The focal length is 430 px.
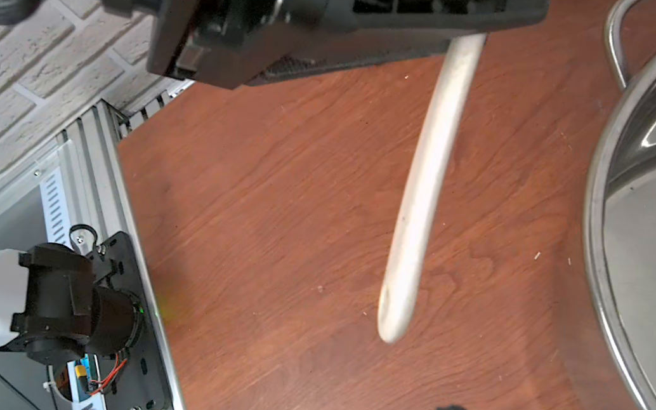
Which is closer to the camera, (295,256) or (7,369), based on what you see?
(295,256)

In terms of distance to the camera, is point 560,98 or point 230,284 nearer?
point 560,98

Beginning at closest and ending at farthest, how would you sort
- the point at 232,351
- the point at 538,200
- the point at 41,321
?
the point at 41,321 < the point at 538,200 < the point at 232,351

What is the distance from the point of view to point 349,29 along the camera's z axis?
0.330ft

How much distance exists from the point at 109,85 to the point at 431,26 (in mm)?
568

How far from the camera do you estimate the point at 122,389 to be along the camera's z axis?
41.9 centimetres

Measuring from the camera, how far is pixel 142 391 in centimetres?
41.1

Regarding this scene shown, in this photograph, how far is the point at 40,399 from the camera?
0.45m

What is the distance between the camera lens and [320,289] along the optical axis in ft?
1.32

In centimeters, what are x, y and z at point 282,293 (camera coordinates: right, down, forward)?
(-4.6, 7.9, 41.2)

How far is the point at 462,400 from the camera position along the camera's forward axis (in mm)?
340

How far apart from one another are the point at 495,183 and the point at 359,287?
0.14 m

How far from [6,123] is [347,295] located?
0.51m

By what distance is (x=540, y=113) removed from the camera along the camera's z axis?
39.3cm

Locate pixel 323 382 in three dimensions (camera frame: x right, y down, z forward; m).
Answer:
(-0.007, 0.142, 0.373)

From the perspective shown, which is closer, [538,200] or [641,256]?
[641,256]

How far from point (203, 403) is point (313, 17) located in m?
0.39

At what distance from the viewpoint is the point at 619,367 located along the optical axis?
7.03 inches

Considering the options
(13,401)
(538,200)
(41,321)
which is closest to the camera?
(41,321)

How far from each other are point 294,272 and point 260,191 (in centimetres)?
9.5

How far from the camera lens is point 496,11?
0.13 meters

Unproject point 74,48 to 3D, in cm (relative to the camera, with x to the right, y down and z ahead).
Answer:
(-32.1, -18.4, 49.9)

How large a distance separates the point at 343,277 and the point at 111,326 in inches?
9.09
